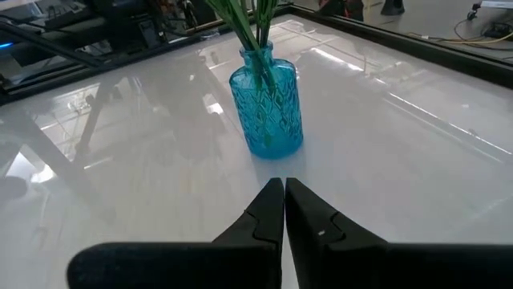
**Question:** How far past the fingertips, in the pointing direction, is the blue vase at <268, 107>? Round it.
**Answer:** 14 centimeters

